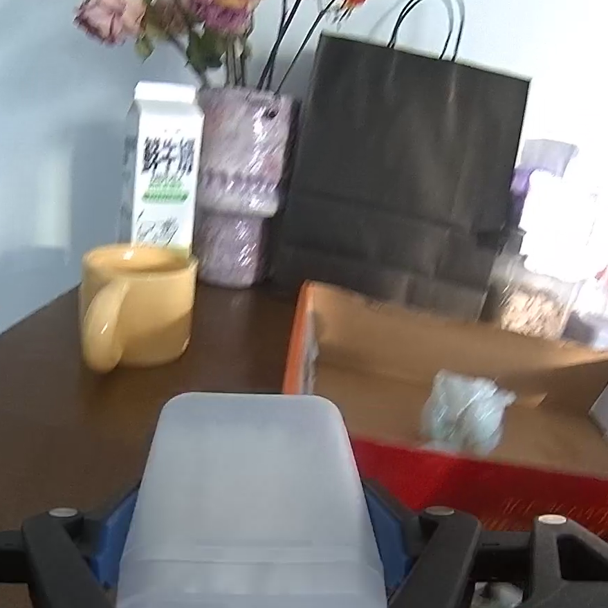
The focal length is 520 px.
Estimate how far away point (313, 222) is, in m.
0.59
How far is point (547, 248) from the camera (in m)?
0.51
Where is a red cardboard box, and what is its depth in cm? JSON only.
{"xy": [593, 447], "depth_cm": 38.6}
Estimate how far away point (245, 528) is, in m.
0.11
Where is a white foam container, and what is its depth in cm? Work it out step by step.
Pixel: (250, 528)
Edge pixels: (133, 518), (369, 521)
Span in the image = √((369 − 133)² + (521 − 518)²) = 236 px
Physical span ≈ 5.4 cm
Depth = focal length × physical span ÷ span in the image = 520 × 5.4 ÷ 236 = 11.9 cm
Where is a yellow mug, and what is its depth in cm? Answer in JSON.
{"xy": [135, 291], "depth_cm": 38.2}
